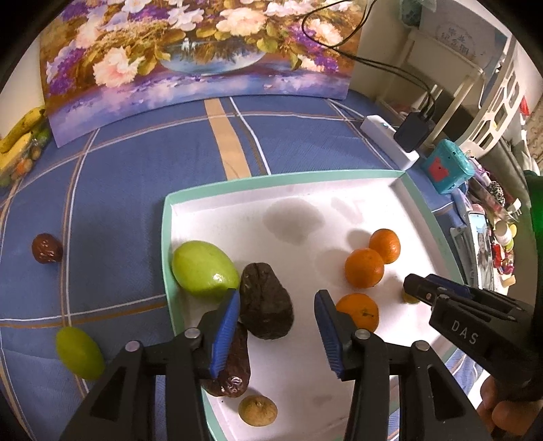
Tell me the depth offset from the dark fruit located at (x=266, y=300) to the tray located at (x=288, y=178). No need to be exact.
About 60 millimeters.
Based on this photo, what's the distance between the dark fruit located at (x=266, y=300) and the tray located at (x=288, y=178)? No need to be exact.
About 114 millimeters.
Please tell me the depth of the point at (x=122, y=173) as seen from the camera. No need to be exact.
About 180 millimeters.
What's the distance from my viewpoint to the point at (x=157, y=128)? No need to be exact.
About 221 millimeters.
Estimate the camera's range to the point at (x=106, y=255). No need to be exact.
About 143 millimeters.
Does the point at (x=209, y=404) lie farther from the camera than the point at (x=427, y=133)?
Nope.
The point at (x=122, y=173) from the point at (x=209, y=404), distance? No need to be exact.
About 239 millimeters.
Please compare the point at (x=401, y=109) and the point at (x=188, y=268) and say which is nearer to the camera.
The point at (x=188, y=268).
